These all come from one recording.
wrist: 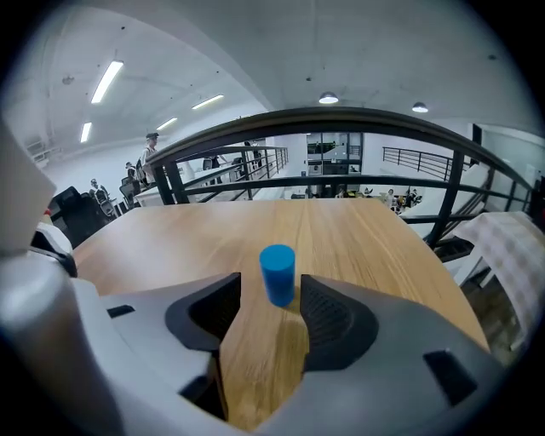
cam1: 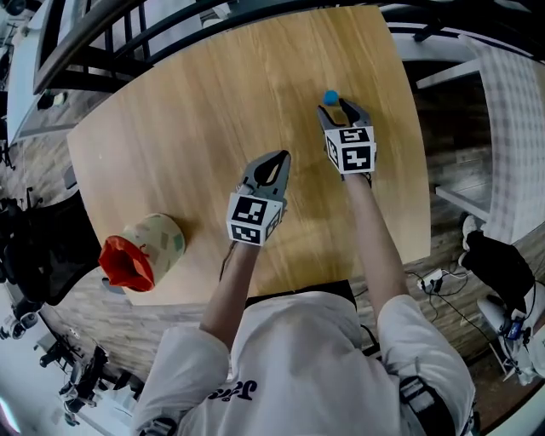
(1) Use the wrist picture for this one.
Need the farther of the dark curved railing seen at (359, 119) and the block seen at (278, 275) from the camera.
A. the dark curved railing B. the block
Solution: A
